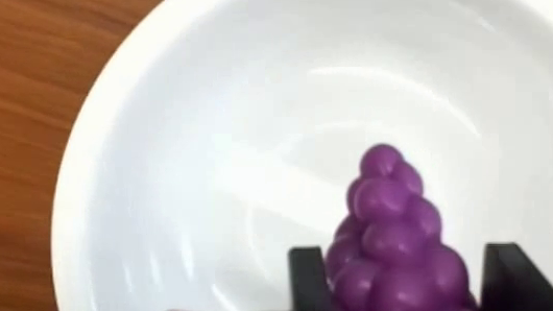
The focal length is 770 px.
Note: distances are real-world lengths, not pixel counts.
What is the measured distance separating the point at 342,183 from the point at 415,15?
7.9 cm

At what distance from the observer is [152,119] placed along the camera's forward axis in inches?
10.36

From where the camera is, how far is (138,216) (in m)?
0.28

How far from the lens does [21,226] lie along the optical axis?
0.32 m

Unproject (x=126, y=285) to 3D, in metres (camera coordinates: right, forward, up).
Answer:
(-0.053, 0.271, -0.047)

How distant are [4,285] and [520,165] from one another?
0.21 m

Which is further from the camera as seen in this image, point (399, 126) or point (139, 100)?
point (399, 126)

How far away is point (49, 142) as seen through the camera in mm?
316

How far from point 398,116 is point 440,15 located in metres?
0.05

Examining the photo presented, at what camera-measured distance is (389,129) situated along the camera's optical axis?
31.0 centimetres

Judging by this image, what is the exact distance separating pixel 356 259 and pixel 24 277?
0.19m

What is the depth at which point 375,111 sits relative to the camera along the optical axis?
307 millimetres

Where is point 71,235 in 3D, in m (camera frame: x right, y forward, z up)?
(-0.067, 0.250, -0.026)

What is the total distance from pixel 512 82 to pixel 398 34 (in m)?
0.04

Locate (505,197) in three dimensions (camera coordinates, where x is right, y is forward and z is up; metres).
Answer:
(0.091, 0.303, -0.017)

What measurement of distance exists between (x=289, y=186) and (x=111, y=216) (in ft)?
0.26

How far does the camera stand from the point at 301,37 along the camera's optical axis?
275 mm

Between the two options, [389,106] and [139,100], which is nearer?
[139,100]

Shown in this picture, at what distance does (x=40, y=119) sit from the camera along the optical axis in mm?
315

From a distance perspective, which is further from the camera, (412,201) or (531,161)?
(531,161)

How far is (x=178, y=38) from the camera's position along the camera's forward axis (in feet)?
0.80

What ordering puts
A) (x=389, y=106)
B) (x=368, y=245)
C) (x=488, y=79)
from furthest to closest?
(x=389, y=106) → (x=488, y=79) → (x=368, y=245)

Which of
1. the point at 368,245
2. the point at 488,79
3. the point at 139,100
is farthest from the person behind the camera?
the point at 488,79
